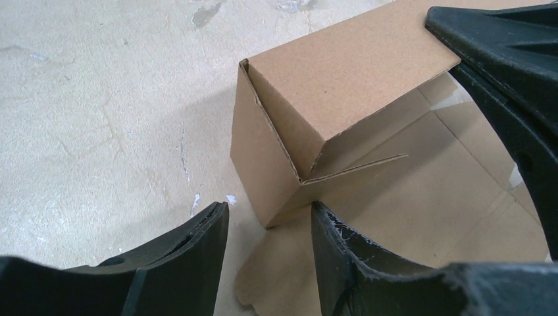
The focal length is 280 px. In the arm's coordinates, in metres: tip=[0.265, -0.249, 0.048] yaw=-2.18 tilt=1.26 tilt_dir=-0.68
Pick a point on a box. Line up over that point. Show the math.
Box: at (331, 90)
Going straight down, the gripper lands at: (268, 208)
Offset right in the picture ≈ 0.012 m
Offset up in the picture ≈ 0.029 m
Picture right, in the arm's axes = (cos(yaw), sin(yaw)) = (cos(-2.18), sin(-2.18)) = (-0.572, -0.820)
Picture up, in the arm's axes = (-sin(yaw), cos(yaw)) = (0.820, -0.572)
Move = offset right × picture right + offset up × picture up = 0.012 × (-0.572, -0.820) + 0.029 × (0.820, -0.572) = (0.017, -0.026) m
Target = tip + move = (0.265, -0.249) + (0.017, -0.026) = (0.282, -0.275) m
Length of the move = √(0.017² + (-0.026)²) = 0.031 m
Lined up before moving (within 0.02 m)? 0.031 ≥ 0.02, so no
